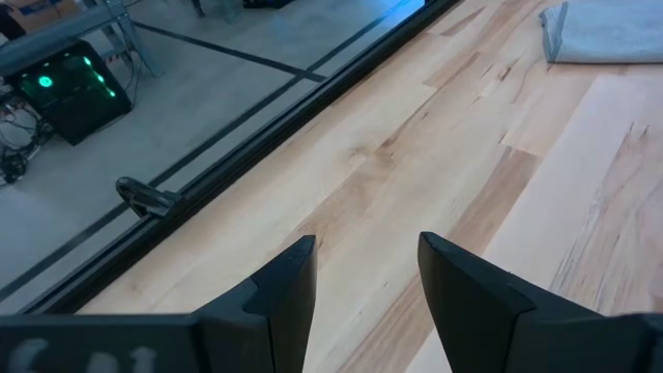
Prompt: Would cropping away the right half of the photo leave the black frame rail at (x=67, y=295) in it?
Response: yes

Prompt: In an unaltered print of this photo, which half, left or right, should you tell a friend to check for the part of the grey cloth at (x=597, y=31)?
Response: right

Prompt: Which edge of the black frame rail at (x=67, y=295), left or right as the camera sees it, should a person grab to hold it at the end farthest from the gripper?
Response: left

